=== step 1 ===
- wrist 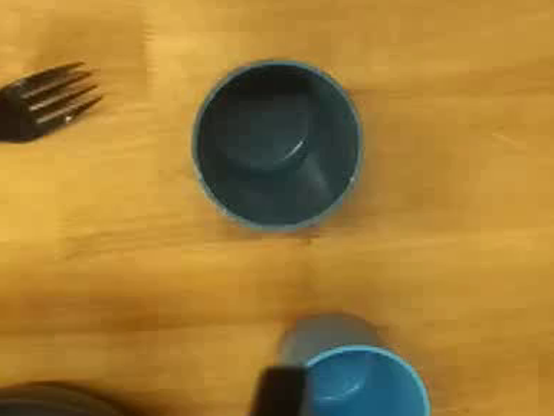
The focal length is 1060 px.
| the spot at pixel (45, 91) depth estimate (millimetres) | 543 |
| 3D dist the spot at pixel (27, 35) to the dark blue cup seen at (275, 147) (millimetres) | 132 |
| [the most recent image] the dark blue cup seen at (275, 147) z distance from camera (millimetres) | 559 |
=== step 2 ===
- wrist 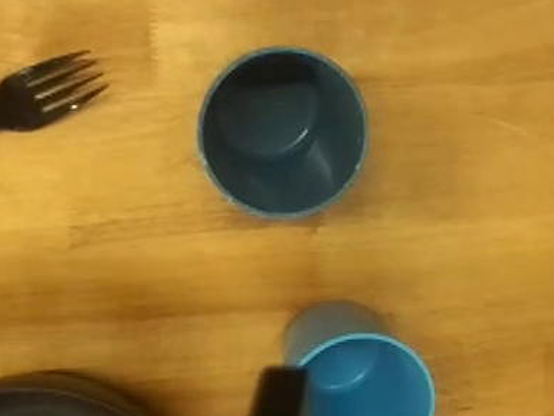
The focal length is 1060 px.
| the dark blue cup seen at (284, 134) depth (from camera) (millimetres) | 560 |
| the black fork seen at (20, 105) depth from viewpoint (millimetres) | 541 |
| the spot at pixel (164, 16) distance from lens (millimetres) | 544 |
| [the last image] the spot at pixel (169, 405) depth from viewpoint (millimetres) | 594 |
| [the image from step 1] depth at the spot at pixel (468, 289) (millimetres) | 593 |
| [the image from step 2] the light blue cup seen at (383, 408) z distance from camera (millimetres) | 558 |
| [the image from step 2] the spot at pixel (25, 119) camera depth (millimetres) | 544 |
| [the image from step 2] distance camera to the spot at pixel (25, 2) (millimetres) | 537 |
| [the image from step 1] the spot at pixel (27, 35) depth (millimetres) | 539 |
